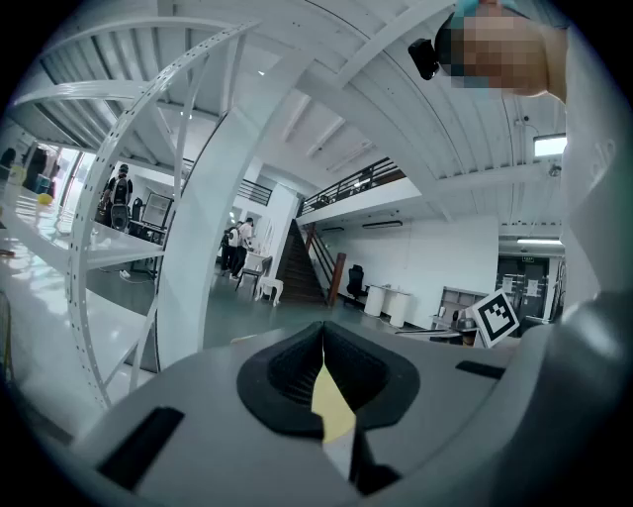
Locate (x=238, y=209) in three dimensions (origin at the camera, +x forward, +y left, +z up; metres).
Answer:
(5.073, 2.930, 1.551)

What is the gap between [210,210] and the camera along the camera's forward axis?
0.575 m

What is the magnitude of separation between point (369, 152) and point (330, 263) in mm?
4129

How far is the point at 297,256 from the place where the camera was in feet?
13.418

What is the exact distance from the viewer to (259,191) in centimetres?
539.7

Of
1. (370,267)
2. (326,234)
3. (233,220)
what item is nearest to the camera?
(370,267)

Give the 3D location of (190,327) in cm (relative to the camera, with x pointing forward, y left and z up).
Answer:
(53.8, 60.7, -36.4)

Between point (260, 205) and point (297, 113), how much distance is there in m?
3.495

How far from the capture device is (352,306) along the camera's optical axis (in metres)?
3.833

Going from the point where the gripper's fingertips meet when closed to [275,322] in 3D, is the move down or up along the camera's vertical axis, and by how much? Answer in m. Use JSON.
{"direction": "down", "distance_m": 0.941}

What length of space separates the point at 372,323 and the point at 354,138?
5.524 meters

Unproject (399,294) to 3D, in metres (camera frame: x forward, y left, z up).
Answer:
(2.924, -1.755, -0.940)

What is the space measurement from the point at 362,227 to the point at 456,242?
8.721 ft

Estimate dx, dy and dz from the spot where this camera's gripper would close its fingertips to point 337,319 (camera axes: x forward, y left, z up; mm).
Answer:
(2496, -363, -1211)

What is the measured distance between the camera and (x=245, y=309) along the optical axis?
2026 mm

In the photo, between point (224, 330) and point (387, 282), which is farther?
point (387, 282)

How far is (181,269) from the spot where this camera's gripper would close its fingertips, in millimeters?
741

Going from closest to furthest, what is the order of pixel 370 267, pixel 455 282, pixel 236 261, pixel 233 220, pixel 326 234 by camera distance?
pixel 455 282 → pixel 236 261 → pixel 370 267 → pixel 233 220 → pixel 326 234

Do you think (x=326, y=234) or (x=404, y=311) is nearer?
(x=404, y=311)

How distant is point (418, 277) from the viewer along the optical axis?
2917mm

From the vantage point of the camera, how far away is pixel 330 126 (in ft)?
13.654

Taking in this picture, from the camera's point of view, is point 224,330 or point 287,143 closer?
point 224,330

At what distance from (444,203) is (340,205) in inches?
99.18

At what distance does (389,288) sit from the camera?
3.221 m

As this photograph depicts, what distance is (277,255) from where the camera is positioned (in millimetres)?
2762

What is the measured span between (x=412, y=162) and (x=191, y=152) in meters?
5.510

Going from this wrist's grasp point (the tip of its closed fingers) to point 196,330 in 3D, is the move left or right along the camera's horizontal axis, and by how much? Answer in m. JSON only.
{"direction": "left", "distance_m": 0.593}
